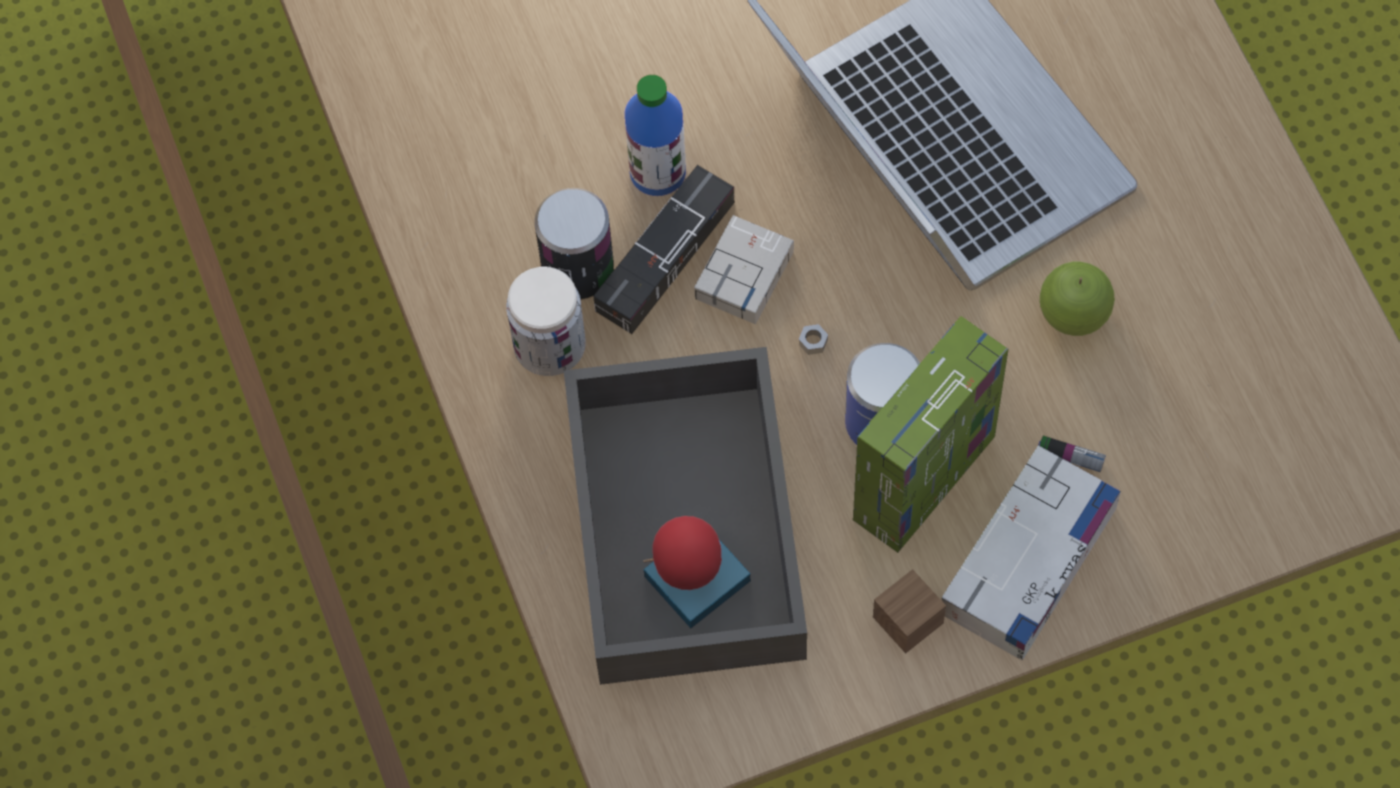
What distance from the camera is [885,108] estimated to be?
3.208m

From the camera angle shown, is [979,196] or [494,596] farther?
[494,596]

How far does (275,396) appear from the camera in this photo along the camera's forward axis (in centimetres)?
386.5

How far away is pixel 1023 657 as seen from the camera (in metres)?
2.959

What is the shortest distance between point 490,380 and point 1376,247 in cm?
135.2

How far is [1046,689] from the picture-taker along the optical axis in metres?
3.681

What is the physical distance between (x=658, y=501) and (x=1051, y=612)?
39.8cm

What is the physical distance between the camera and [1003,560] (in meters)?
2.960

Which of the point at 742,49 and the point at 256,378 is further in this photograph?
the point at 742,49

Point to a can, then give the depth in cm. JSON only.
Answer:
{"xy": [575, 238], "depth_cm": 304.3}

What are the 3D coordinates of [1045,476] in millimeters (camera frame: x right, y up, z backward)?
(334, -80, -2995)

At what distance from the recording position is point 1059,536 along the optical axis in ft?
9.741

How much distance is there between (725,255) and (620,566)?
1.126 feet

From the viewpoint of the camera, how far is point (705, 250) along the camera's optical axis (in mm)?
3158

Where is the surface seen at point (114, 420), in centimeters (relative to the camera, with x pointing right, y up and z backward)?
(-73.0, -3.3, -385.7)

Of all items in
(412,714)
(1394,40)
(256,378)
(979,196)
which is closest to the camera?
(256,378)

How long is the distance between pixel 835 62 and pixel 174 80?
1174 mm

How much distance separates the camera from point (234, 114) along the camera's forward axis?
4036 mm
